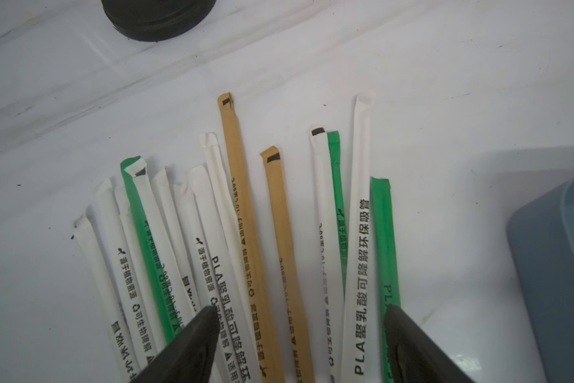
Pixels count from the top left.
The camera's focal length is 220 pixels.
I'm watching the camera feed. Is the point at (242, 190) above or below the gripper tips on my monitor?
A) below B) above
B) above
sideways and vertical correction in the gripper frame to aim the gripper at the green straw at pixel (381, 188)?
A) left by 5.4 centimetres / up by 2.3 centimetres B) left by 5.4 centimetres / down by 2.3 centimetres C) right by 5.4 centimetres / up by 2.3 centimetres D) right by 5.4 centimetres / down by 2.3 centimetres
C) right by 5.4 centimetres / up by 2.3 centimetres
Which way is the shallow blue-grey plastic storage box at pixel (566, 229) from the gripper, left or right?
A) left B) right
B) right
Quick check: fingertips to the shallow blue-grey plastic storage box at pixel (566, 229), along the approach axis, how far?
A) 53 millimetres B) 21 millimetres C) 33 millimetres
B) 21 millimetres
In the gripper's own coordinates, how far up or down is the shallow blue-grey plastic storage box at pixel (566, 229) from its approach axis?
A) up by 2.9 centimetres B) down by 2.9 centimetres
A) up by 2.9 centimetres
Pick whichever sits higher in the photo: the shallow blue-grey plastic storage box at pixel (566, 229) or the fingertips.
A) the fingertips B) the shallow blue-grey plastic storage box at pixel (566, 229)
B) the shallow blue-grey plastic storage box at pixel (566, 229)
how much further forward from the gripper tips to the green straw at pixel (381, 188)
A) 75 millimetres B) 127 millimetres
A) 75 millimetres
